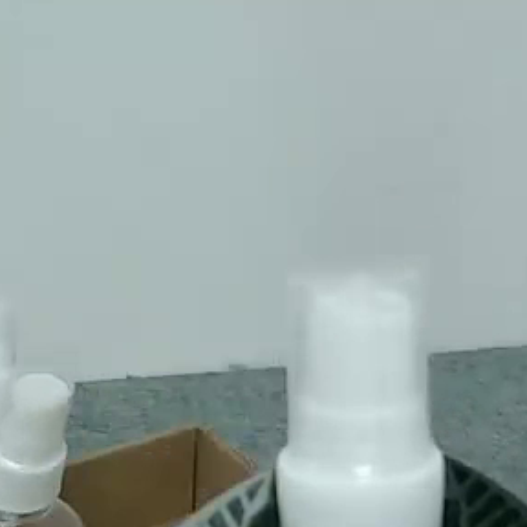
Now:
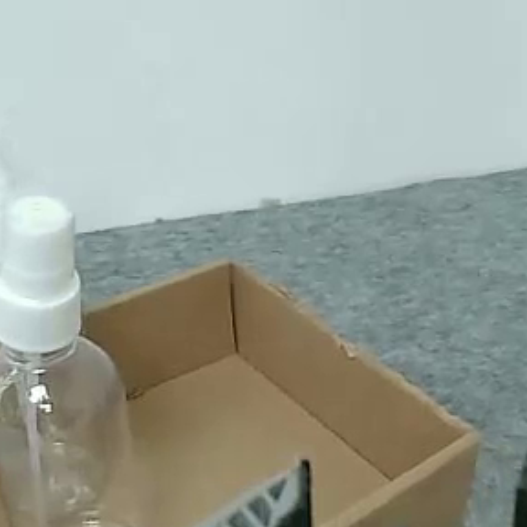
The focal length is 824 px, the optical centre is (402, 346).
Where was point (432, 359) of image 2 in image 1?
out of view
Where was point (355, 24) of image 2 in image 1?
[330, 215]
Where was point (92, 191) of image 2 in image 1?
[68, 347]
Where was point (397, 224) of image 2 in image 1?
hidden
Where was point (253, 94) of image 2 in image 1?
[231, 268]
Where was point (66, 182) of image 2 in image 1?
[45, 337]
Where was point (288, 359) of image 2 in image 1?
hidden
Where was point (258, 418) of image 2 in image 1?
out of view
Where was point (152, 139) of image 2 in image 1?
[132, 303]
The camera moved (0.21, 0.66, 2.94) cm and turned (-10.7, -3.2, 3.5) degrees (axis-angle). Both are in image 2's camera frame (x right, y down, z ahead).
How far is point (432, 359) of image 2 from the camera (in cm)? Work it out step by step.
In image 1: out of view, so can't triangulate
Depth by eye ~ 39.4 cm
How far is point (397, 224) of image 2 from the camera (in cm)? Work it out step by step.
In image 1: hidden, so can't triangulate
Depth by eye ~ 49.5 cm
